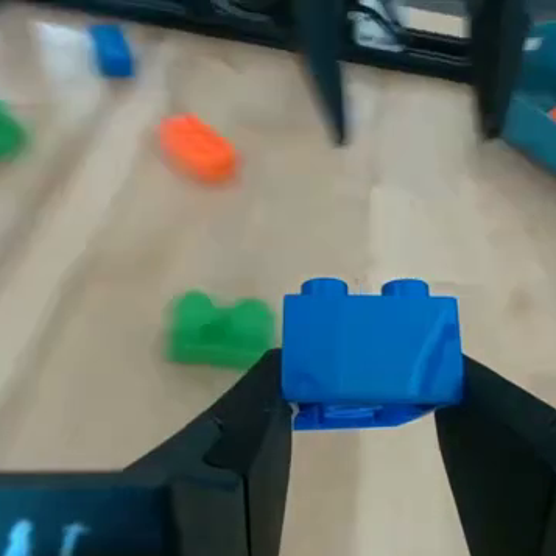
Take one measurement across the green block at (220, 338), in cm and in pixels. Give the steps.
True span ≈ 3.3 cm
Opposite edges: (218, 364), (224, 307)
Span in the image = √((224 − 218)² + (364 − 307)²) = 57 px
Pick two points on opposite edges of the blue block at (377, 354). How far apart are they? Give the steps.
True span ≈ 2.9 cm
Opposite edges: (282, 354), (461, 354)
Span in the image = 461 − 282 = 179 px
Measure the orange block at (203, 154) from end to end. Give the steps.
True span ≈ 7.1 cm
Opposite edges: (161, 123), (231, 175)
Span in the image = √((231 − 161)² + (175 − 123)²) = 87 px
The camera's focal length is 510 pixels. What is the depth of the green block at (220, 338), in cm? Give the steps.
Depth = focal length × true span / span in the image = 510 × 3.3 / 57 = 29.5 cm
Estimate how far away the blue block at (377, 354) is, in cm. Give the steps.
Depth = focal length × true span / span in the image = 510 × 2.9 / 179 = 8.3 cm
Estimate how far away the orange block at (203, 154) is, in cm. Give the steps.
Depth = focal length × true span / span in the image = 510 × 7.1 / 87 = 41.6 cm
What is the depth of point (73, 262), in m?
0.33
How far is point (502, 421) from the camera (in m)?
0.07
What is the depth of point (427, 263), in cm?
37.3
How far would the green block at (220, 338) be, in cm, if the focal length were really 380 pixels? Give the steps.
Depth = focal length × true span / span in the image = 380 × 3.3 / 57 = 22.0 cm
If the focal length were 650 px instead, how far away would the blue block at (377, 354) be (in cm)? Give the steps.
Depth = focal length × true span / span in the image = 650 × 2.9 / 179 = 10.5 cm
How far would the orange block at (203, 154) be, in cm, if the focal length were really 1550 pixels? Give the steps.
Depth = focal length × true span / span in the image = 1550 × 7.1 / 87 = 126.5 cm
